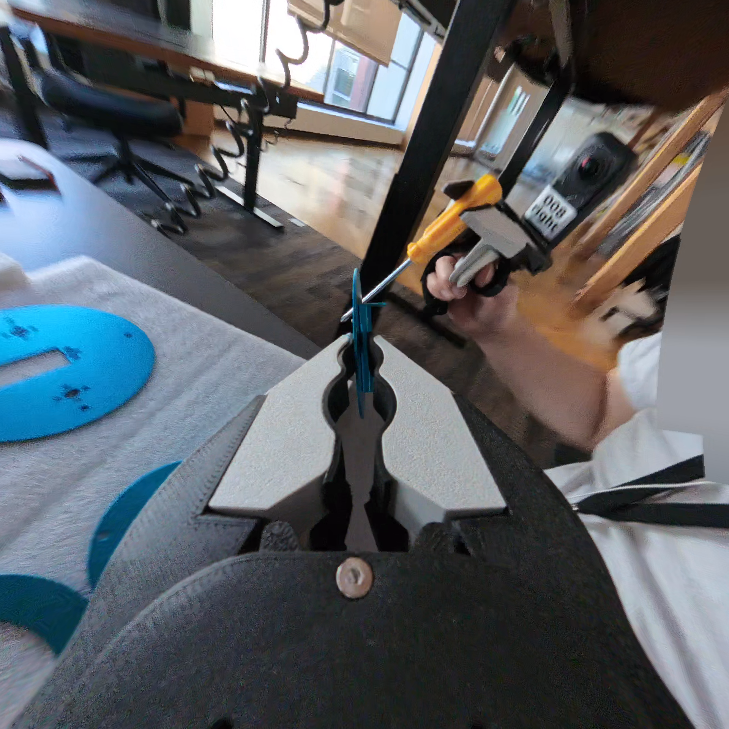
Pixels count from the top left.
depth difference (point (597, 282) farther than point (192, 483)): 2815mm
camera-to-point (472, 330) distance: 343mm
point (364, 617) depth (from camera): 46mm
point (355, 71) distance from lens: 4660mm
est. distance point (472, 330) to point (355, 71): 6191mm
